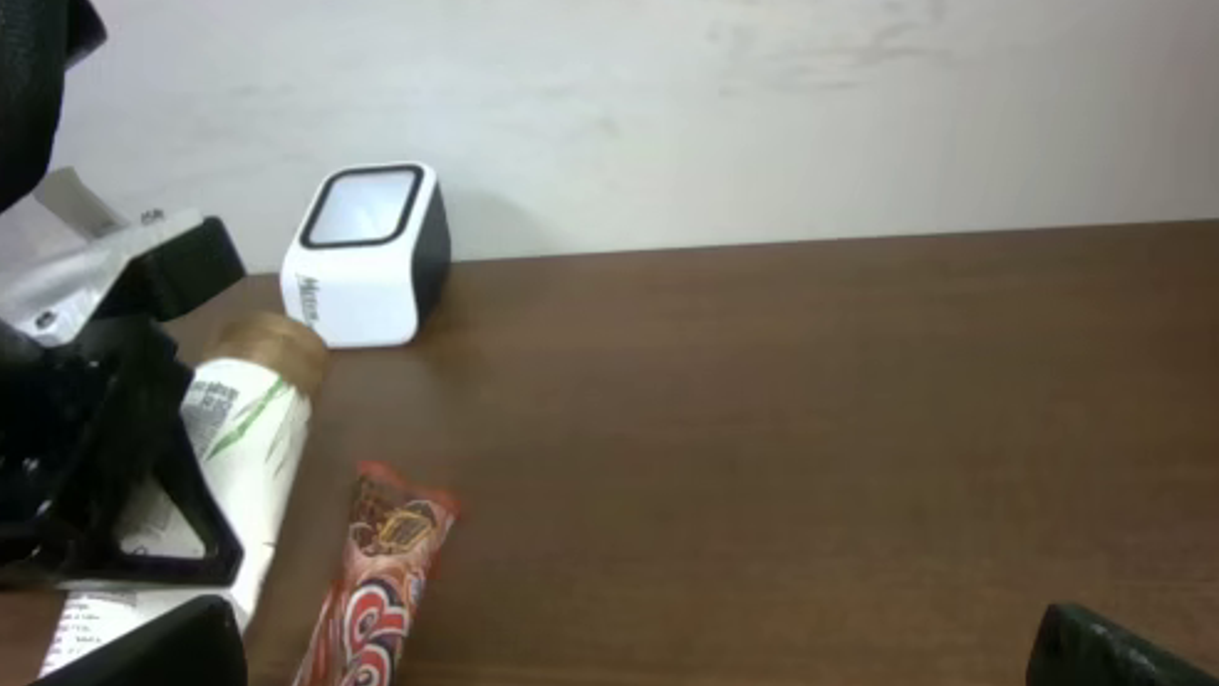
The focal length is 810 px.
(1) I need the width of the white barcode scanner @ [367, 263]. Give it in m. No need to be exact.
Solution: 0.11 metres
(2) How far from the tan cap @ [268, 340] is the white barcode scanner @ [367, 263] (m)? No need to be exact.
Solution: 0.21 metres
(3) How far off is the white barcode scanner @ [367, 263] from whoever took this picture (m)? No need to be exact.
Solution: 0.51 metres
